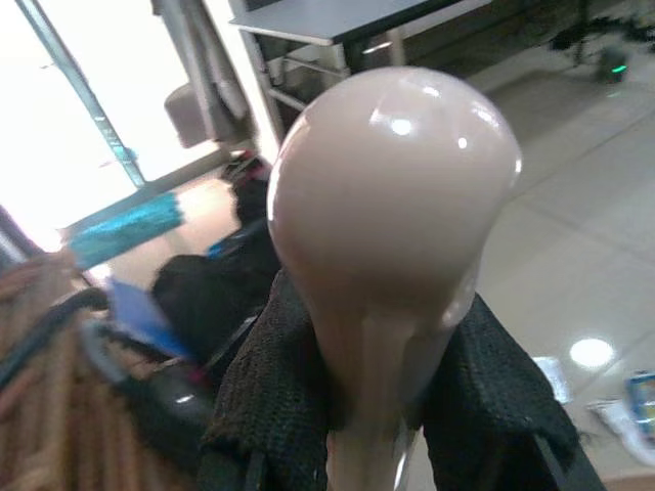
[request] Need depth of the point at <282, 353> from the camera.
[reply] ~2.5 in
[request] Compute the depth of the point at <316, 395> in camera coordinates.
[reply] ~2.4 in
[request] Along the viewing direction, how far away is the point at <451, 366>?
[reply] ~2.5 in
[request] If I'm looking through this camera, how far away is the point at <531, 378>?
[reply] ~2.4 in
